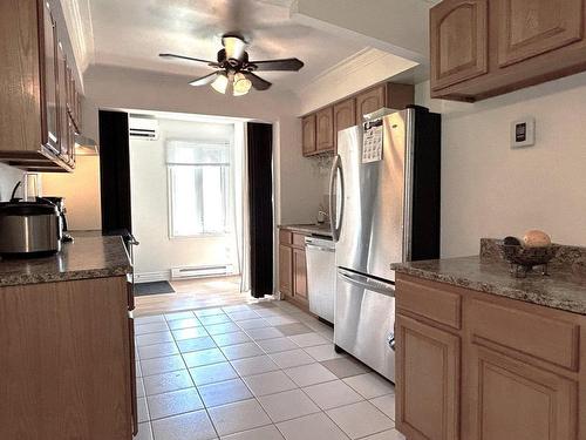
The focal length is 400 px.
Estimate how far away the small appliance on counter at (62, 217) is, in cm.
307.9
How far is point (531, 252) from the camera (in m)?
1.59
